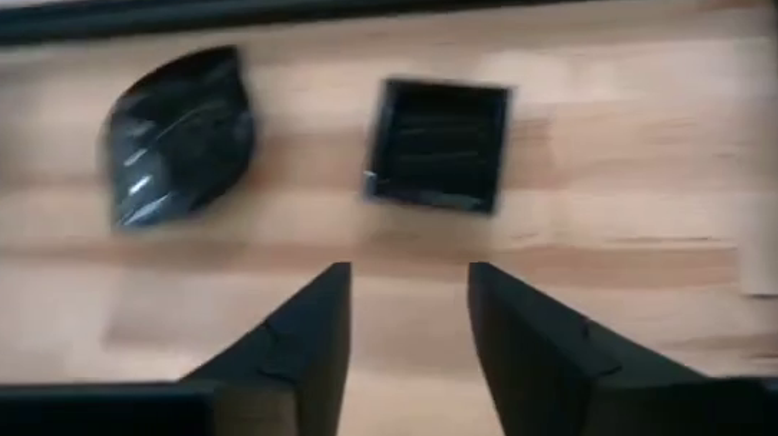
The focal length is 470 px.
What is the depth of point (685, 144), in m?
0.208
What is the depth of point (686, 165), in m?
0.206
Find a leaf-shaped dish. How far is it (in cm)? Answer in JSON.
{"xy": [180, 131], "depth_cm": 24.1}
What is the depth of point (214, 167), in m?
0.229
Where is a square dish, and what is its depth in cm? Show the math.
Location: (438, 145)
Edge pixels: (375, 136), (502, 151)
Size in the image = √((502 - 375)² + (151 - 136)²) = 128 px
Physical size ≈ 6.1 cm
Depth = focal length · physical size / size in the image = 470 · 6.1 / 128 = 22.4 cm
